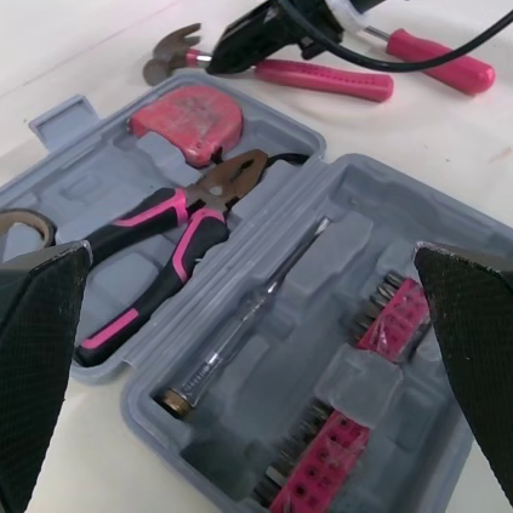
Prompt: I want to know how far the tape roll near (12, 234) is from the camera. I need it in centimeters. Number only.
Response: 24.8

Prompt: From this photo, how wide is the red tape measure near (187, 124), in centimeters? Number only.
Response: 5.9

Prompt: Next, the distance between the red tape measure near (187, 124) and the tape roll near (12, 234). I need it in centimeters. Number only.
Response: 11.9

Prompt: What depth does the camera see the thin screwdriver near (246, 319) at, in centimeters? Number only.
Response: 22.2

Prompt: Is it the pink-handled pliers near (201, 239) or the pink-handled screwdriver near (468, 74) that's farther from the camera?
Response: pink-handled screwdriver

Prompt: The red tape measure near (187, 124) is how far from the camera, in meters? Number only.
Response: 0.293

